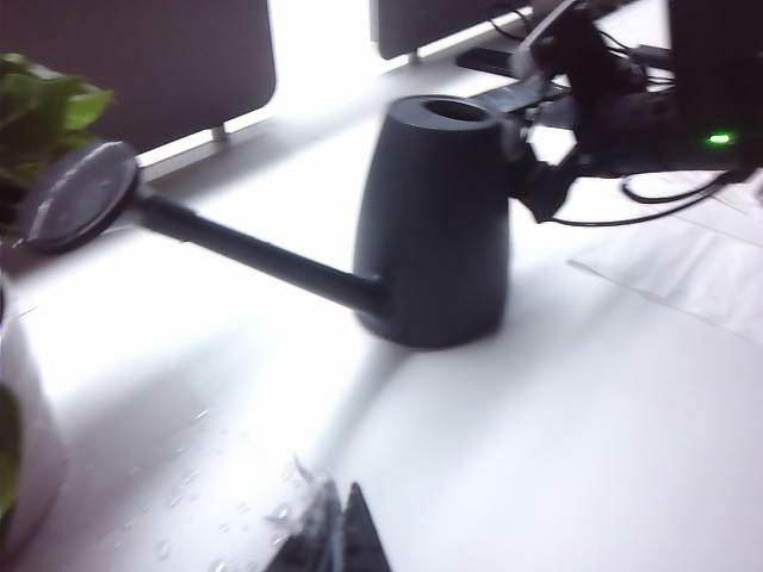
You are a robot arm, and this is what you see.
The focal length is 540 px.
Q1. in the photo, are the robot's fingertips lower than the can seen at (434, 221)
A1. Yes.

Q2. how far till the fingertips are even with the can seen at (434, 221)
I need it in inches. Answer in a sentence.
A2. To be level with the can seen at (434, 221), the gripper must still advance 11.5 inches.

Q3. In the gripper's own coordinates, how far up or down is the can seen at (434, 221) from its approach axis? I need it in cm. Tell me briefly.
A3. Shift 6.5 centimeters down.

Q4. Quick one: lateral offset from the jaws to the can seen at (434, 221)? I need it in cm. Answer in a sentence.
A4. The side-to-side move that centers the gripper on the can seen at (434, 221) is 3.7 centimeters right.

